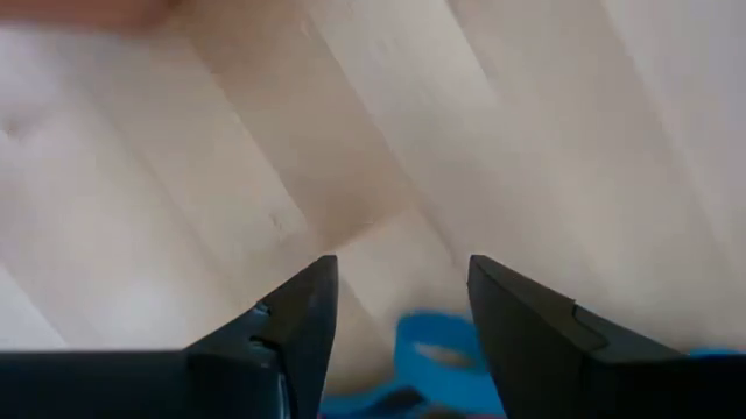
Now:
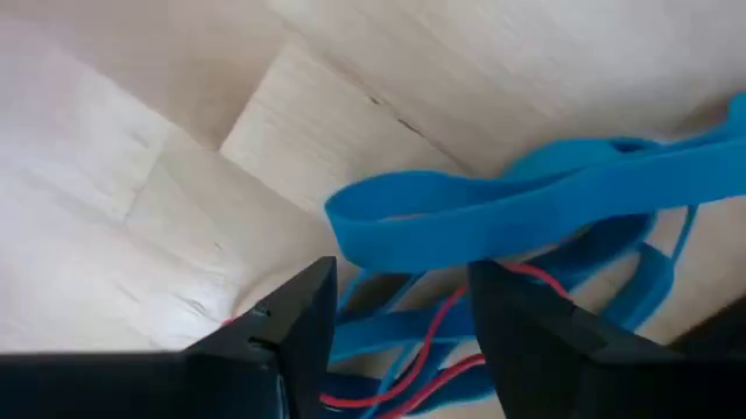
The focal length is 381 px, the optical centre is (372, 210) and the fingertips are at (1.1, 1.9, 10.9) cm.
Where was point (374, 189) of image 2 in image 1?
[431, 322]
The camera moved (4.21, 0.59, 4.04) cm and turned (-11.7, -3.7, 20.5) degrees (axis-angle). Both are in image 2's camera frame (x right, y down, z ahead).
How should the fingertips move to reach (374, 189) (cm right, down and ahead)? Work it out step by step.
Same point in image 1: (431, 322)
Lens distortion: small
Without the rotation = (431, 322) rotated by (11.7, 3.7, -20.5) degrees = (475, 213)
Parallax in x = 475 - 374 = 101 px
Pixels from centre = 475 - 372 = 103 px
Depth = (focal length * move right - pixels from centre * move ahead) / parallax = (381 * 4.21 - 103 * 4.04) / 101 = (1604.01 - 416.12) / 101 = 1187.89 / 101 = 11.8 cm
Right of the camera = (x - centre x) * depth / focal length = (374 - 372) * 11.8 / 381 = 0.1 cm
Down from the camera = (y - centre y) * depth / focal length = (189 - 210) * 11.8 / 381 = -0.7 cm
From the fingertips = (right, down, depth) - fingertips = (0.1, -0.7, 11.8) - (1.1, 1.9, 10.9) = (-1.0, -2.6, 0.9) cm
Between the fingers? no
